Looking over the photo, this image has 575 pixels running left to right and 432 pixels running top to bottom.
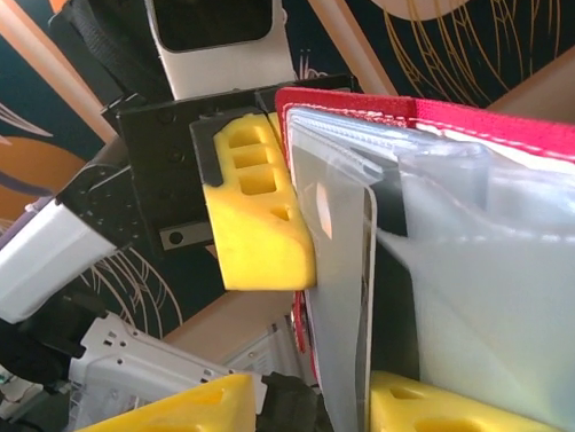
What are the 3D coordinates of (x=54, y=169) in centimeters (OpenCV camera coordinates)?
(-34.0, -6.8, 66.4)

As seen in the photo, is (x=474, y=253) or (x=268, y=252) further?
(x=268, y=252)

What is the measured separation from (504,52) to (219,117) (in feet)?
2.252

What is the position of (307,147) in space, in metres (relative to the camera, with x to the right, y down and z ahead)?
(0.005, -0.016, 0.108)

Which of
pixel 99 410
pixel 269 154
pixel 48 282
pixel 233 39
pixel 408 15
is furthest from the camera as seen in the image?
pixel 99 410

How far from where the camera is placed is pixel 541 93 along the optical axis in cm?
73.6

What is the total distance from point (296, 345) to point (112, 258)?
0.333m

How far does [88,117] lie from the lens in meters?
0.643

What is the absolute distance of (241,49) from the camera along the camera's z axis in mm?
177

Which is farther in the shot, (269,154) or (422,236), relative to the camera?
(269,154)

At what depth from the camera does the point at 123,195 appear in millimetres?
272

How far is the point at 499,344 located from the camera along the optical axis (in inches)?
2.53

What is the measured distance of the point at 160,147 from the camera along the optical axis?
17.4 cm

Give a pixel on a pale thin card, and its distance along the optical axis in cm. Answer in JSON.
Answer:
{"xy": [339, 281], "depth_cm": 9.7}

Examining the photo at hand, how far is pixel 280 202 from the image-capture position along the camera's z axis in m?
0.124

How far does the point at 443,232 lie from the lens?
2.66 inches

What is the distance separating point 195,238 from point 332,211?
0.113 m

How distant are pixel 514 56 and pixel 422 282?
0.760 metres
